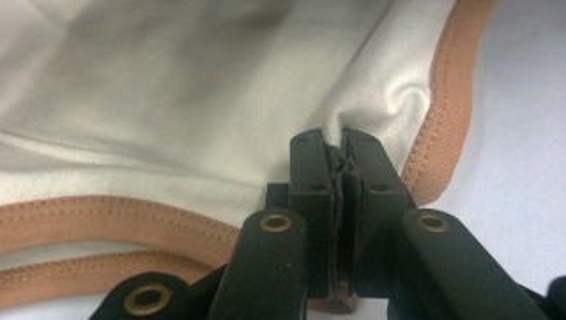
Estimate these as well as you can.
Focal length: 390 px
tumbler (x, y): Not found
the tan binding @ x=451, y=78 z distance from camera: 4.3 inches
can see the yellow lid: No
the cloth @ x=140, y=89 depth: 5.7 inches
